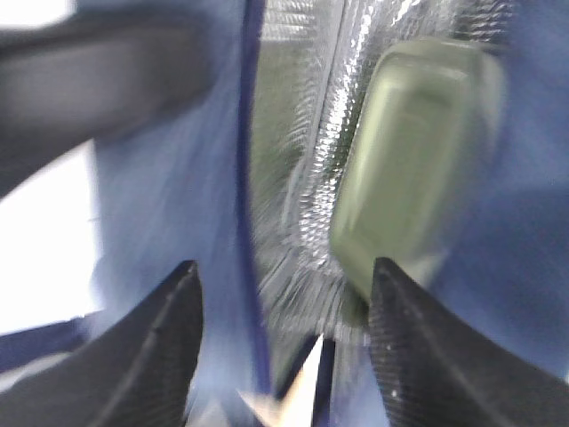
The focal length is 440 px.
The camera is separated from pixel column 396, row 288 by ten centimetres.
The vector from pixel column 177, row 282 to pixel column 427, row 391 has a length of six centimetres.
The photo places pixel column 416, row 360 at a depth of eight centimetres.
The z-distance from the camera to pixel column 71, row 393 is six centimetres.
